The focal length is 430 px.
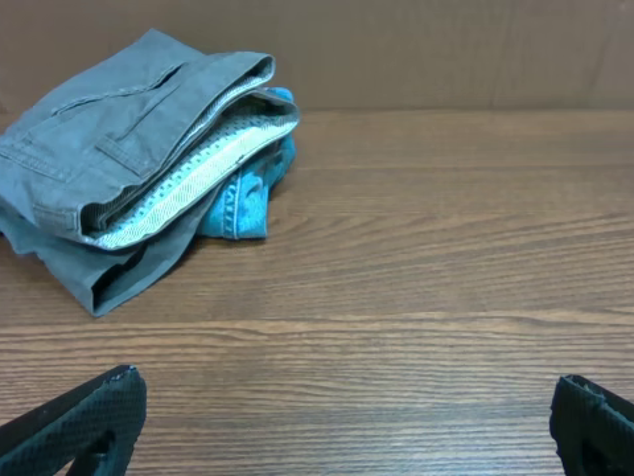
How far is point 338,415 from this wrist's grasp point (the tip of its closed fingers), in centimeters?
17.6

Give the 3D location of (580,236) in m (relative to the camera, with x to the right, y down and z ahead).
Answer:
(0.242, -0.002, 0.374)

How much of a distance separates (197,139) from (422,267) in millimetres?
211

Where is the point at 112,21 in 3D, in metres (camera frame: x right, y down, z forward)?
(-0.248, -0.264, 0.542)

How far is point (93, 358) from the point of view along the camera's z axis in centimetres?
29.7

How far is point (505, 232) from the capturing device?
0.382 meters

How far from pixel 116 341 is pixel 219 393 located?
89mm

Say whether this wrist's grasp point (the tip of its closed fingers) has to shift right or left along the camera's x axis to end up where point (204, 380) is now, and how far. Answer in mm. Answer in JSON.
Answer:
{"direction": "left", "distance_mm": 78}

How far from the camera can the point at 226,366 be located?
0.287 m

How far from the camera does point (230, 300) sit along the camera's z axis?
33.2 cm

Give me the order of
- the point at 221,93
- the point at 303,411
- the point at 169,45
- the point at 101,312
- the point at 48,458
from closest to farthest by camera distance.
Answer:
the point at 48,458 → the point at 303,411 → the point at 101,312 → the point at 221,93 → the point at 169,45

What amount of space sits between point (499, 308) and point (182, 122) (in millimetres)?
285

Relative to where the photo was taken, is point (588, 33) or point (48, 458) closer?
point (48, 458)

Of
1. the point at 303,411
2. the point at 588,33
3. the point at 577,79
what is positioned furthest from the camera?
the point at 577,79

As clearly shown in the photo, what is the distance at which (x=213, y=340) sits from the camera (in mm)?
304

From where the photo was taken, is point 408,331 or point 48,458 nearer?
point 48,458

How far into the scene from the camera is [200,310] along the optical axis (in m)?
0.326

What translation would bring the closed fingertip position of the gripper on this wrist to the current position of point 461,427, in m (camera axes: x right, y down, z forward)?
(0.078, 0.078, 0.150)

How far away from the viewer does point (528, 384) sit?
0.264 metres

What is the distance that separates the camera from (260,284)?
1.130ft

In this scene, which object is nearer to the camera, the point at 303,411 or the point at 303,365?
the point at 303,411

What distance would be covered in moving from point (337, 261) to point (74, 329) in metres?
0.200

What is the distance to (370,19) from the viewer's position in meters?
0.531

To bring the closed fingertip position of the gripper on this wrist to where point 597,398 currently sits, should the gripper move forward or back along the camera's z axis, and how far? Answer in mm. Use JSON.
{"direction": "back", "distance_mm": 19}

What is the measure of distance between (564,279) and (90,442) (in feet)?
1.147

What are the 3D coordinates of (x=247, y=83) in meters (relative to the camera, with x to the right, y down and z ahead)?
(-0.057, -0.127, 0.360)

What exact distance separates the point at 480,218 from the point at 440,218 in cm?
3.8
